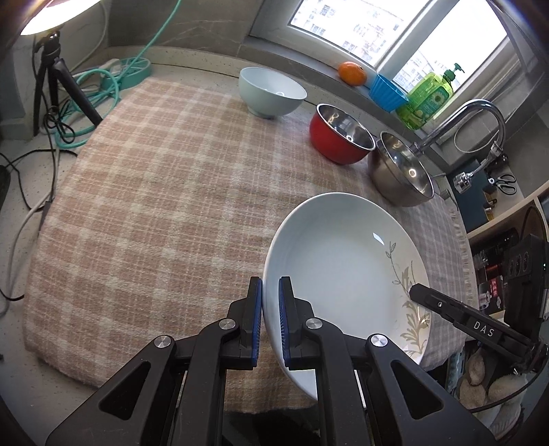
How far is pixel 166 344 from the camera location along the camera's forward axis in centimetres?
6.1

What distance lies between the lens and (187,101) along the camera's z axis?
0.263 metres

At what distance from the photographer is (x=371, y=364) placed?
56 millimetres

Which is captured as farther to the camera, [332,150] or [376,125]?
[376,125]

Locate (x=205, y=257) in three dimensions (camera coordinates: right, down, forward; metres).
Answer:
(-0.061, 0.027, 0.189)

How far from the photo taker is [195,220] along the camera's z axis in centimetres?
19.9

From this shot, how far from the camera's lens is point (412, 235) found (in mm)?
330

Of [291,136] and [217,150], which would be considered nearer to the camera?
[217,150]

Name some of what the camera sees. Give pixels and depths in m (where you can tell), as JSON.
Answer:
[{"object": "faucet", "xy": [447, 124]}, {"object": "red steel-lined bowl", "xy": [340, 137], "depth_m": 0.256}, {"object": "large steel bowl", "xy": [401, 172]}, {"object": "pale blue bowl", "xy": [271, 91]}, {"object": "blue cup", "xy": [388, 92], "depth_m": 0.388}, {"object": "green soap bottle", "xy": [429, 96], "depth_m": 0.370}]

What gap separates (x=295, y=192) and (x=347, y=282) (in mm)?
130

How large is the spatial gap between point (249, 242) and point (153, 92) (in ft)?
0.935

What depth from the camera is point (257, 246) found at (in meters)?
0.213

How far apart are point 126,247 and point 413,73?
2.743 feet

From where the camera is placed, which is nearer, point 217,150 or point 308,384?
point 308,384

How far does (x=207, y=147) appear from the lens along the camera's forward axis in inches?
9.39

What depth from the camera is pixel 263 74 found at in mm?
289

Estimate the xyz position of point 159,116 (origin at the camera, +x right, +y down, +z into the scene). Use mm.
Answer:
(-153, -152, 231)

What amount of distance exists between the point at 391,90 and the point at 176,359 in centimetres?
60.1
